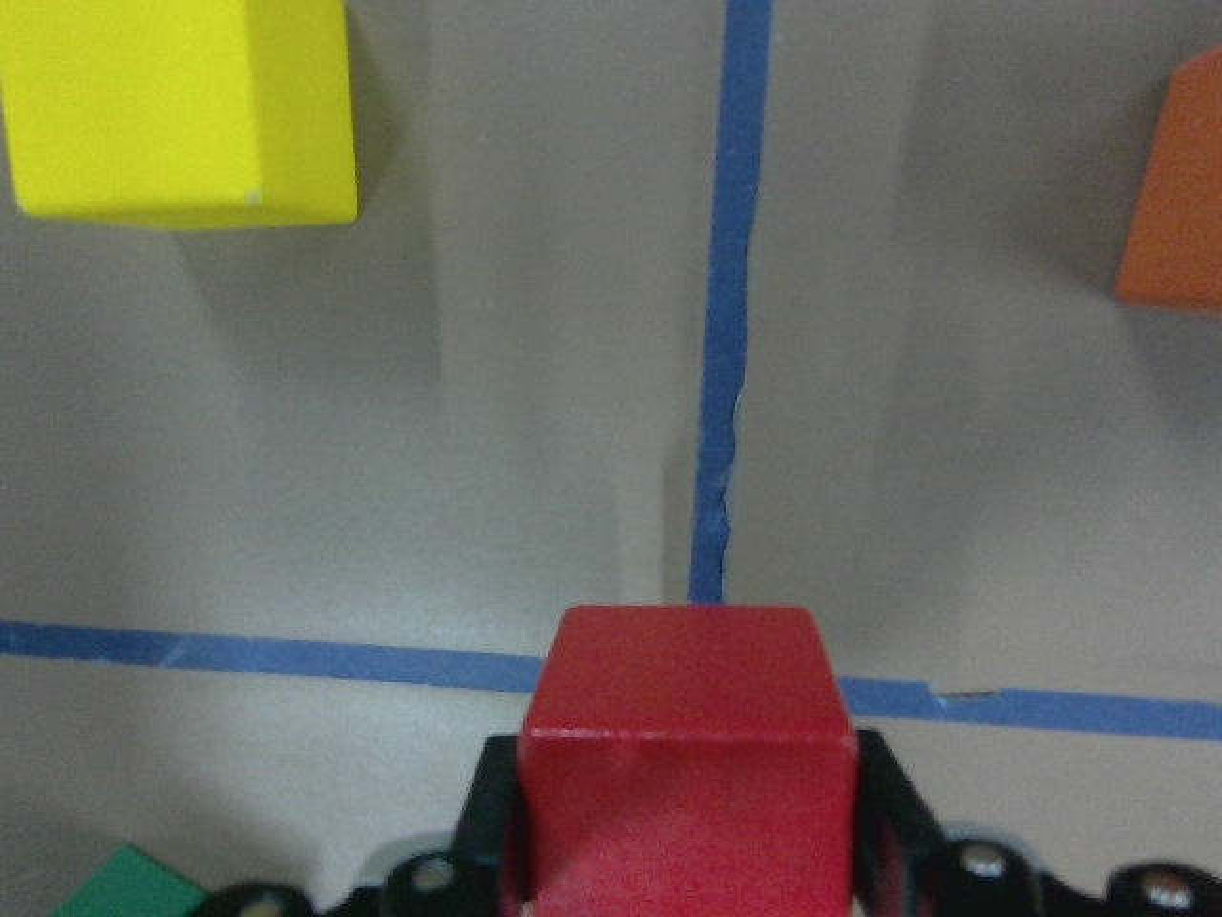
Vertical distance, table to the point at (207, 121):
49 mm
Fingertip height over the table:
60 mm
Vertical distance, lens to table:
207 mm
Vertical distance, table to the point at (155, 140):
49 mm
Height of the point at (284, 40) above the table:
35 mm
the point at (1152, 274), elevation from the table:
15 mm
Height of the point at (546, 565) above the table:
0 mm
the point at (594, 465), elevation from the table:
0 mm
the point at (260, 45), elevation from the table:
44 mm
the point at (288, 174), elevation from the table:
38 mm
